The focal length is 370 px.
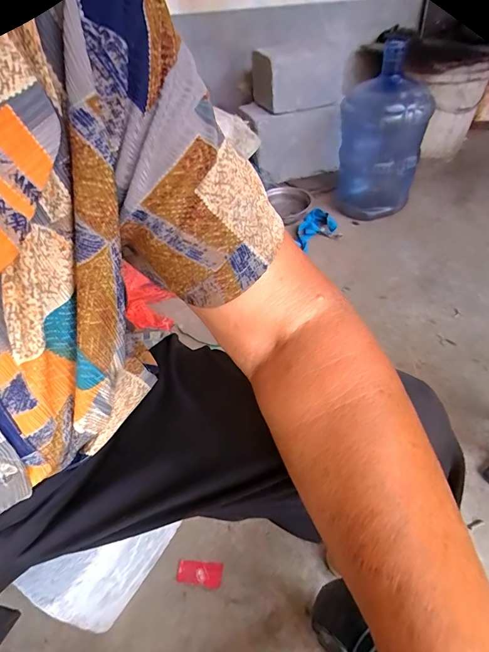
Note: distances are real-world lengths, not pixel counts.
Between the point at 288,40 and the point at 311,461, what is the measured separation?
149.5cm

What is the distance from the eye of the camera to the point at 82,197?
171mm

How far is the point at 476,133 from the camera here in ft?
5.07

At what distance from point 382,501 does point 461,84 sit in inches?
54.88

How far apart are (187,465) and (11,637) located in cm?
46.2

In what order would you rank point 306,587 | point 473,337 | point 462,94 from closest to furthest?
point 306,587, point 473,337, point 462,94

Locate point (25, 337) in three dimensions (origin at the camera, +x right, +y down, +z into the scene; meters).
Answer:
(-0.108, 0.006, 0.184)

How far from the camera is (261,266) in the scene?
0.20 metres

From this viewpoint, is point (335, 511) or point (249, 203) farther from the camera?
point (249, 203)

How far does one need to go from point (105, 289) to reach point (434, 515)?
186 mm

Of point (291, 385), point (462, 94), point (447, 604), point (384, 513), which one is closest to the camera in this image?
point (447, 604)

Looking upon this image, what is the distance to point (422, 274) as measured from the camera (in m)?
1.00

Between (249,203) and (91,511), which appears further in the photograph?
(91,511)

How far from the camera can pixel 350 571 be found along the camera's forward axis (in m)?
0.15

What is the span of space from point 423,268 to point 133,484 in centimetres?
96.3

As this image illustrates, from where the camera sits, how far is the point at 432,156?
135.0 centimetres

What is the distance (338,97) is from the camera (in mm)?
1121

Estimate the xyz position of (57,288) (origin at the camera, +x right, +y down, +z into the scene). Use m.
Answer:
(-0.099, -0.020, 0.197)

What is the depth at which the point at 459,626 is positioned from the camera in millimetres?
120

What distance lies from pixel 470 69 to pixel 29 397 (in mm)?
1495

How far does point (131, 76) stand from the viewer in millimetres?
162

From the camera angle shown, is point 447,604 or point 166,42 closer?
point 447,604

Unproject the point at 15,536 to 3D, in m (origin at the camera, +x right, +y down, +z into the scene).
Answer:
(-0.172, 0.159, 0.281)
